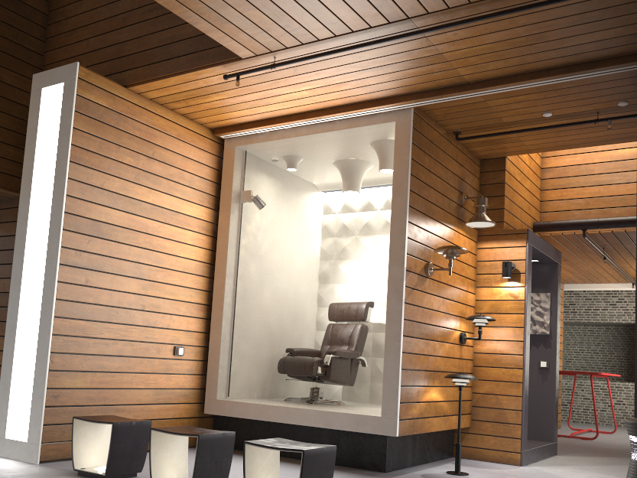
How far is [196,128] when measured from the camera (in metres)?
6.50

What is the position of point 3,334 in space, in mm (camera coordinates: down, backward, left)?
(873, -6106, 2883)

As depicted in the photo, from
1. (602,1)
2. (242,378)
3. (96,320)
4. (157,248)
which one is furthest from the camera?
(242,378)

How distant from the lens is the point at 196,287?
20.9 ft

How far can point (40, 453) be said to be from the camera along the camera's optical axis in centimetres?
485

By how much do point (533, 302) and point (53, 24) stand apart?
230 inches

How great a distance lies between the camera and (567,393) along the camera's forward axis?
1361 centimetres

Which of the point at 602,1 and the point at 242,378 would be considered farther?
the point at 242,378

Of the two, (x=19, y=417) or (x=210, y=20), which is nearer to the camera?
(x=210, y=20)

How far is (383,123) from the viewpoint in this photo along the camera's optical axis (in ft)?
19.2

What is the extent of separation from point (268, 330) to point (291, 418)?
54.7 inches

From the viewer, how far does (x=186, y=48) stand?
546 centimetres

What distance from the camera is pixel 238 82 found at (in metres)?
5.22

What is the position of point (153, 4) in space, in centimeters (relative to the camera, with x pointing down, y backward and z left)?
(-194, -577, 137)

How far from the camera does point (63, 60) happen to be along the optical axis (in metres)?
6.34

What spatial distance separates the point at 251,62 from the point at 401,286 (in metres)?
2.09

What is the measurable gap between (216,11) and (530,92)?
2.52 m

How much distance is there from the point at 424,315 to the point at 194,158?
2.60 metres

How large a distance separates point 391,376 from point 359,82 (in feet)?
7.66

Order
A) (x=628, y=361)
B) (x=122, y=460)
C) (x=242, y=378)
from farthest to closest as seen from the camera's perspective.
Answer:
(x=628, y=361) > (x=242, y=378) > (x=122, y=460)

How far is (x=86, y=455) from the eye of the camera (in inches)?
182

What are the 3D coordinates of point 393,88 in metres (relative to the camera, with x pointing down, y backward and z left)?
(-1.19, -5.51, -0.59)

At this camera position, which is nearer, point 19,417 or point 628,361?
point 19,417
